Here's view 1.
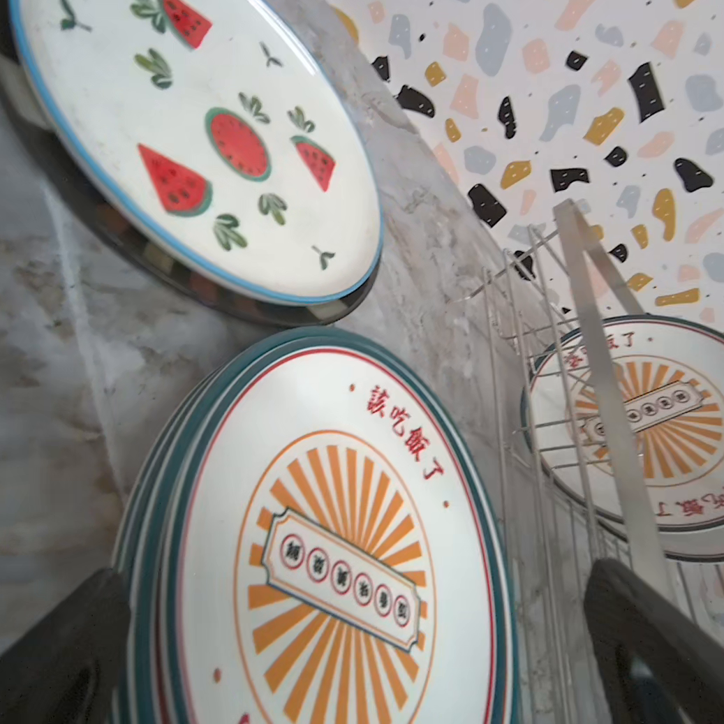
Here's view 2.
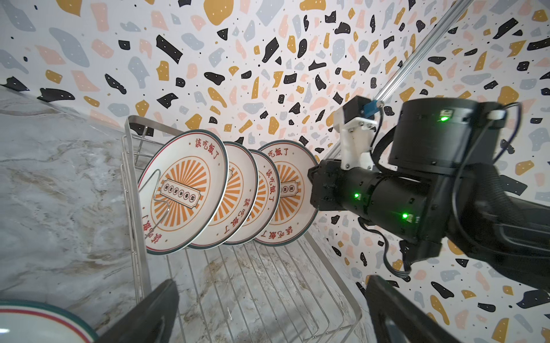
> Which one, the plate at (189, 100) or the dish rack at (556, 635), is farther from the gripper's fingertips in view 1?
The dish rack
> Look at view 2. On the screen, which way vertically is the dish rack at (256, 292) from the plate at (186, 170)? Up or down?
Down
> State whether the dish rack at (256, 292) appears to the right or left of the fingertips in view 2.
Left
